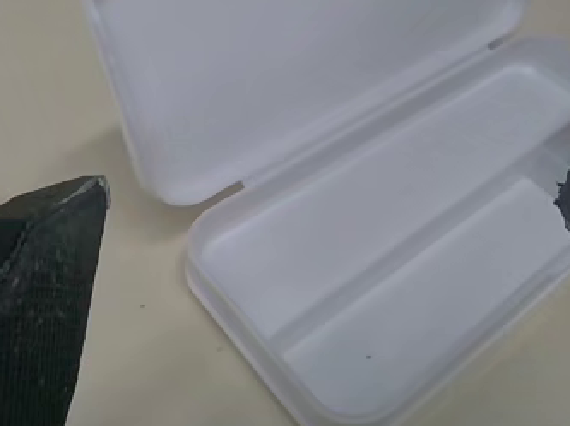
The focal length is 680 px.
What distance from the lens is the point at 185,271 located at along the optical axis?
23.2cm

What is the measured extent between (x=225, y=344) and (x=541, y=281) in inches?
4.34

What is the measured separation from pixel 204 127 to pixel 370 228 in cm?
6.9

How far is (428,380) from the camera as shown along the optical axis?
21.3cm

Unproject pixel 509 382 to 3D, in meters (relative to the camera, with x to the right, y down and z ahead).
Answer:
(0.069, 0.052, 0.215)

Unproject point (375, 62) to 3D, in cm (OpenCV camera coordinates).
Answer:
(3.5, -5.9, 26.1)

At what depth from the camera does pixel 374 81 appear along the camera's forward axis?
26.4 cm

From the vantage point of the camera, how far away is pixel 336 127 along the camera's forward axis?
0.261m

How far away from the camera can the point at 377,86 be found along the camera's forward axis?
0.874 ft

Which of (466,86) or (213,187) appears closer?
(213,187)

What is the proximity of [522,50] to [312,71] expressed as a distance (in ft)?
0.419

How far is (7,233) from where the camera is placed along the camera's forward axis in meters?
0.074

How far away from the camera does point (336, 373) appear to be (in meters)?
0.212

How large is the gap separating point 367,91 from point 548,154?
78 millimetres

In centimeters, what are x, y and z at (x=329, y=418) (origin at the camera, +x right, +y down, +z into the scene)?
(1.3, 5.9, 20.4)

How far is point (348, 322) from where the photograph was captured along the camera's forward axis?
0.729ft

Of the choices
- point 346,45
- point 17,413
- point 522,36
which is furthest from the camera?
point 522,36

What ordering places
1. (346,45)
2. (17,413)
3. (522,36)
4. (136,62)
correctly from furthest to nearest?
(522,36), (346,45), (136,62), (17,413)

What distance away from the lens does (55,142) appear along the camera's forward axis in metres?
0.266

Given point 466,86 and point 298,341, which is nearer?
point 298,341

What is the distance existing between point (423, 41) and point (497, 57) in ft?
0.164

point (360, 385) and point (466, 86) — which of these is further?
point (466, 86)

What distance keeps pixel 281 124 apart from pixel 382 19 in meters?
0.058
